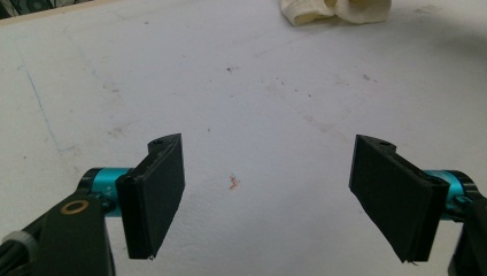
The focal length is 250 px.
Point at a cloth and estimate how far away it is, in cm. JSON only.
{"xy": [307, 14], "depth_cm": 33.0}
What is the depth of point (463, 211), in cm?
6.6
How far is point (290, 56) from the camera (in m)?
0.286
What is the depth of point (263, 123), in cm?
21.6
